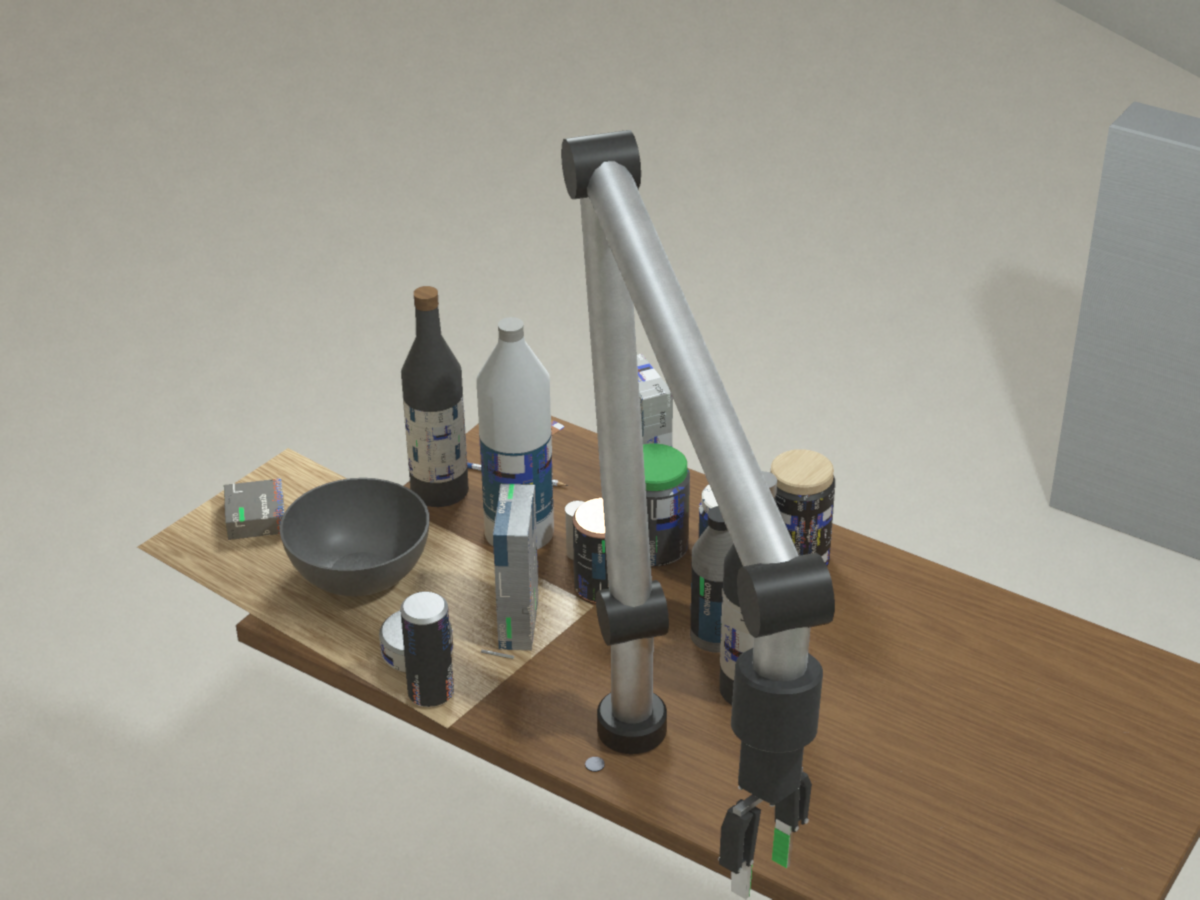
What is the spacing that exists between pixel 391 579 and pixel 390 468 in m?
1.715

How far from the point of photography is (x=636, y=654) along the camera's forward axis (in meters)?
2.149

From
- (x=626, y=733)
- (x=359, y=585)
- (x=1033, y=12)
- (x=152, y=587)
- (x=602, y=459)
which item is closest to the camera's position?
(x=602, y=459)

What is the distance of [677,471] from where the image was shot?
2416 millimetres

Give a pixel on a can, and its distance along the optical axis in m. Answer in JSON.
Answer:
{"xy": [427, 649], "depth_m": 2.224}

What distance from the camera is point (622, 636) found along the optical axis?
212.0 centimetres

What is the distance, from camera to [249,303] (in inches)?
181.16

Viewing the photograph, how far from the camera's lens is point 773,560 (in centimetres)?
165.3

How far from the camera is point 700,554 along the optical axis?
2.285 metres

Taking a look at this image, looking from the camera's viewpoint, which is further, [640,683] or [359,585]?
[359,585]

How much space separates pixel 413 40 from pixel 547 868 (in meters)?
3.128

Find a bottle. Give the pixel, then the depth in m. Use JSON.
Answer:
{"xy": [515, 427], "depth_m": 2.389}

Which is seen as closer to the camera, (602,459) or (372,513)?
(602,459)

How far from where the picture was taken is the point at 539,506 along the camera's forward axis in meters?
2.472

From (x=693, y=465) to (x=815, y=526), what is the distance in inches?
66.49

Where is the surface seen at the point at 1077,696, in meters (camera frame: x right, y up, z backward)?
(0.544, -0.281, -2.288)

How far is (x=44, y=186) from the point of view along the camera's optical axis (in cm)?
505.2

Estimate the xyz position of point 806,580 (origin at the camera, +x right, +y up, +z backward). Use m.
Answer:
(0.168, -0.106, -1.636)

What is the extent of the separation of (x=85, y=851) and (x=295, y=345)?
1.494 meters
